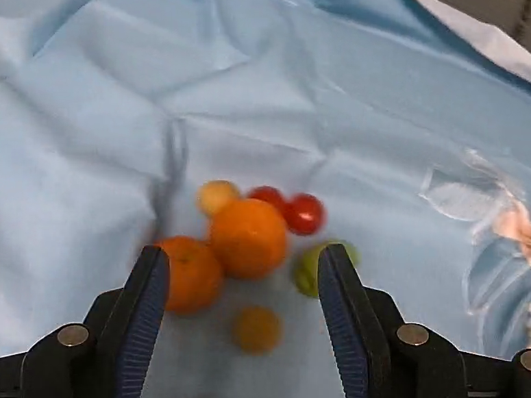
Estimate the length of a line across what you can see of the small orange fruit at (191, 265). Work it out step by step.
True span ≈ 3.9 cm
Edge pixels: (188, 236), (196, 311)
Apparent span = √((196 - 188)² + (311 - 236)²) = 75 px
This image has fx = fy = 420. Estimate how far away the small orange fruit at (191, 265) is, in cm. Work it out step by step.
Distance from the camera = focal length × true span / apparent span = 420 × 3.9 / 75 = 21.8 cm
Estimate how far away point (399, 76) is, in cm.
45.0
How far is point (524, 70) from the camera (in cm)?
50.2
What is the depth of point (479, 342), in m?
0.251
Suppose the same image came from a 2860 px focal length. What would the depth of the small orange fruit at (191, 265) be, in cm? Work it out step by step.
Distance from the camera = focal length × true span / apparent span = 2860 × 3.9 / 75 = 148.7 cm
